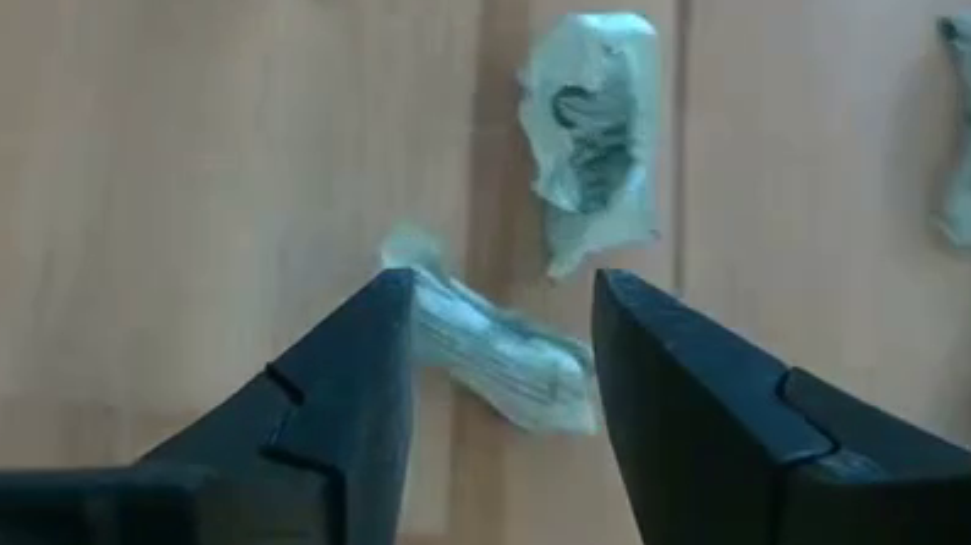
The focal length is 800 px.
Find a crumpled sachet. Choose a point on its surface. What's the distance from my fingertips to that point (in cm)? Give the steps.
Where the fingertips would meet: pixel (522, 313), depth: about 10.9 cm
Crumpled sachet: pixel (490, 348), depth: about 15.1 cm
Forward = object depth - fingertip depth = 15.1 - 10.9 = 4.2 cm
Right of the fingertips: about -0.2 cm
Down from the fingertips: about 1.4 cm
Distance = sqrt(forward^2 + right^2 + down^2) = sqrt(4.2^2 + (-0.2)^2 + 1.4^2) = 4.4 cm
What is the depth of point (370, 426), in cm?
7.1
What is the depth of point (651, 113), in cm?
16.4
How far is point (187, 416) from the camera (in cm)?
14.8
